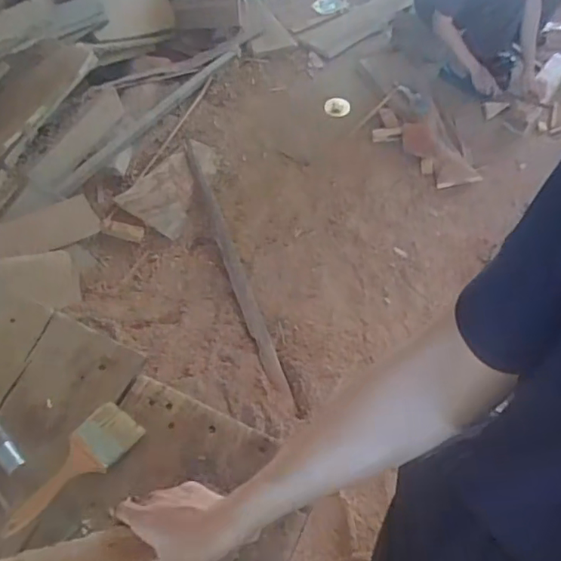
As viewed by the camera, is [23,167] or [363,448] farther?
[23,167]

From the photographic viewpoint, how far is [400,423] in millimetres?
461

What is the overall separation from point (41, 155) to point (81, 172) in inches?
6.00

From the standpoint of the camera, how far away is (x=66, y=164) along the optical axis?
1.847 meters

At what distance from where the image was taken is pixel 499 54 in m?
2.495

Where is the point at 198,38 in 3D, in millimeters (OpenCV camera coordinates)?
(-386, -1137, 2497)

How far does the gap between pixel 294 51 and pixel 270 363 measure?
1670mm

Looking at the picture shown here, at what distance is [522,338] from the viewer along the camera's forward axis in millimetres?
354

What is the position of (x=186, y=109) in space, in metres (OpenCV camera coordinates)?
(-0.409, -0.735, 2.284)

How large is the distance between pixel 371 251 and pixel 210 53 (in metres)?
1.300

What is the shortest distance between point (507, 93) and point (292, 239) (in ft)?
4.146

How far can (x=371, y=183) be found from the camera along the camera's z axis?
6.925 ft

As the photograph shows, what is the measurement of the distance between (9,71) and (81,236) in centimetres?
54.5

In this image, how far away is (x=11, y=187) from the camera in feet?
5.405

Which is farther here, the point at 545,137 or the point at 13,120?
the point at 545,137

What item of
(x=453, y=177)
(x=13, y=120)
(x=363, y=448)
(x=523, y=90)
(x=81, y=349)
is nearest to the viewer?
(x=363, y=448)

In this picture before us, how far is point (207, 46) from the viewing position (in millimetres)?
2526

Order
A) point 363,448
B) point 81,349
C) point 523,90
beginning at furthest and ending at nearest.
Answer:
point 523,90
point 81,349
point 363,448

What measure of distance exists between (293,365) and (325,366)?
3.84 inches

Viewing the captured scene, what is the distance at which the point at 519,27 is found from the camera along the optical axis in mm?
2441

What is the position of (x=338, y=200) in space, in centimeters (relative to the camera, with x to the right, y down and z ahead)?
(21.8, -30.6, 207.3)

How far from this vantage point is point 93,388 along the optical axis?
2.380ft

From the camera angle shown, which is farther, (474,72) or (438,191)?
(474,72)
